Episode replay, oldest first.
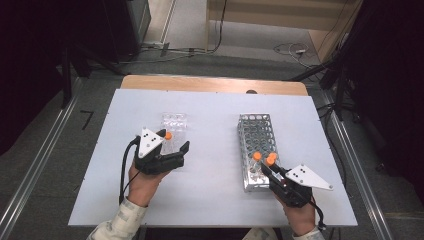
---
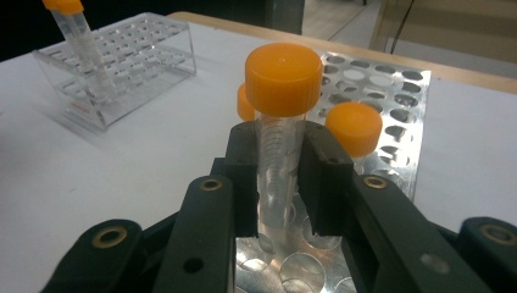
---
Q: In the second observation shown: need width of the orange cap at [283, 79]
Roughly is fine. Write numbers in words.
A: two centimetres
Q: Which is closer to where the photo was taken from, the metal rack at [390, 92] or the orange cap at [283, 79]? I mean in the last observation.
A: the orange cap
